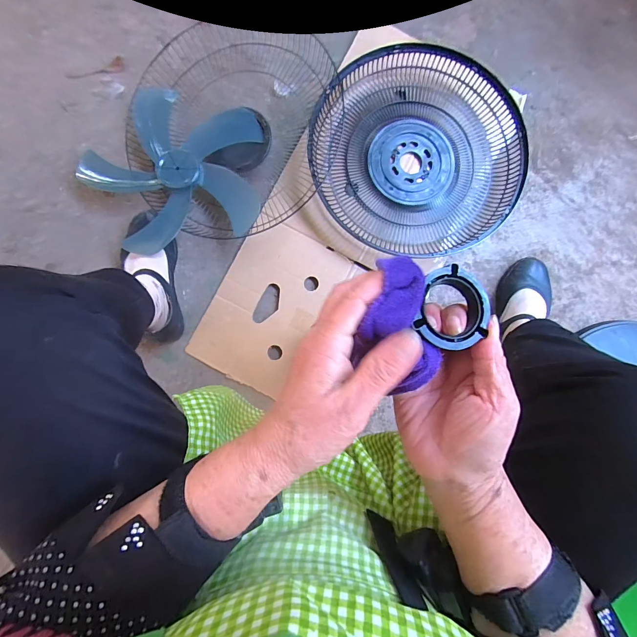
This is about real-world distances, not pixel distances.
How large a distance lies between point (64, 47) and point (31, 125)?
0.557 feet

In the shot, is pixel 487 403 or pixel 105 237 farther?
pixel 105 237

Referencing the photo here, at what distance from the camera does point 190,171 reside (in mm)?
609

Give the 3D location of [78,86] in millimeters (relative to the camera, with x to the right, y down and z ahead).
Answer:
(-466, -451, 645)

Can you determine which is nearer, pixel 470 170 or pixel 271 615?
pixel 271 615

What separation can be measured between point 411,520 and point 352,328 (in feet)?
0.729

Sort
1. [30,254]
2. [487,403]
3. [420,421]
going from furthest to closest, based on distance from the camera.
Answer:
[30,254] > [420,421] > [487,403]

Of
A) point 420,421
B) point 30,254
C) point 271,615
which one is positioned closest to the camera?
point 271,615

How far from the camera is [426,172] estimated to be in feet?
2.168

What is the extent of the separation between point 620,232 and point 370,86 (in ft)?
1.977

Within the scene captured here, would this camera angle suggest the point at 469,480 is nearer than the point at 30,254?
Yes

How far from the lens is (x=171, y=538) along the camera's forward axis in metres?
0.196

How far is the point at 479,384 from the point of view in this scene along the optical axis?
215mm

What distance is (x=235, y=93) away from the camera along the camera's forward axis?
2.185 feet

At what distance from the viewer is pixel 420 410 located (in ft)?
0.787

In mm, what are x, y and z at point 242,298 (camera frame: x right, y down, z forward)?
(-143, -37, 623)

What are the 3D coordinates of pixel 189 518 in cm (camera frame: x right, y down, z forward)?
(-7.7, 12.0, 19.9)

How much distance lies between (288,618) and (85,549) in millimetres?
134

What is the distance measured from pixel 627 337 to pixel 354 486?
0.645m

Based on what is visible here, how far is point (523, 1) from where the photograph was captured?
0.699m

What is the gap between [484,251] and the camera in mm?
679

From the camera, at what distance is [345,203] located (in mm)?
653

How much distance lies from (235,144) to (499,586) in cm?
70.2
